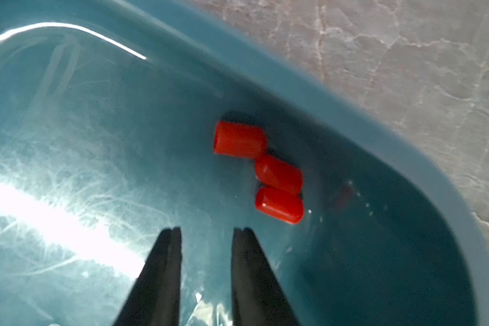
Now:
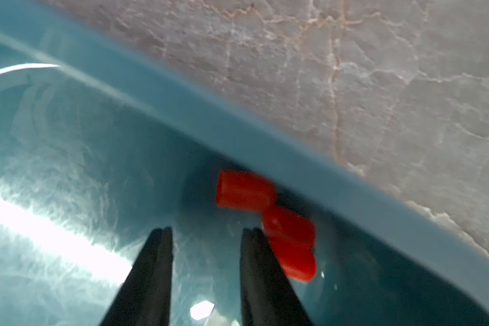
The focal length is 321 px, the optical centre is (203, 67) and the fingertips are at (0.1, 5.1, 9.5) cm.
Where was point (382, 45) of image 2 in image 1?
[365, 11]
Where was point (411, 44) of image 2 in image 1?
[392, 11]
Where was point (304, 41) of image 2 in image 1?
[293, 8]
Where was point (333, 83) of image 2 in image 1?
[320, 46]
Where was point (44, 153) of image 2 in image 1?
[62, 104]
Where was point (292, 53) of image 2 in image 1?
[282, 18]
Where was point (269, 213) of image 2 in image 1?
[260, 160]
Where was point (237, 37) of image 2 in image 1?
[232, 3]
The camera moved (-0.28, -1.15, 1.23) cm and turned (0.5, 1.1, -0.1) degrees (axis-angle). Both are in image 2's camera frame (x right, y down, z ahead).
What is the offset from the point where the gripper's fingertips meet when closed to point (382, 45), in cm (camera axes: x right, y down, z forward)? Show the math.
Match in image 1: (365, 11)
Lens distortion: small, but non-square pixels can throw off triangulation
Estimated depth ~ 11.2 cm
Right of the camera = (x - centre x) * depth / focal length = (382 - 203) * 11.2 / 321 = 6.2 cm
Down from the camera = (y - centre y) * depth / focal length = (45 - 67) * 11.2 / 321 = -0.8 cm
From the fingertips = (right, down, depth) - fingertips = (6.2, -0.8, 11.2) - (0.1, 5.1, 9.5) = (6.1, -5.9, 1.7) cm
Is that point where the fingertips would close? no
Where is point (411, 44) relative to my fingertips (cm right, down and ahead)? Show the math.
Match in image 1: (392, 11)
Lens distortion: small
Corrected for the turn = (392, 11) rotated by (-0.5, -1.1, 0.1) degrees = (384, 15)
Disparity in y = 15 - 44 = -29 px
Pixels from centre = 15 - 67 = -52 px
Depth = (focal length * move down - pixels from centre * move ahead) / disparity = (321 * (-1.15) - (-52) * 1.23) / (-29) = (-369.15 - (-63.96)) / (-29) = -305.19 / (-29) = 10.5 cm
Right of the camera = (x - centre x) * depth / focal length = (411 - 203) * 10.5 / 321 = 6.8 cm
Down from the camera = (y - centre y) * depth / focal length = (44 - 67) * 10.5 / 321 = -0.8 cm
From the fingertips = (right, down, depth) - fingertips = (6.8, -0.8, 10.5) - (0.1, 5.1, 9.5) = (6.7, -5.9, 1.0) cm
Is that point where the fingertips would close? no
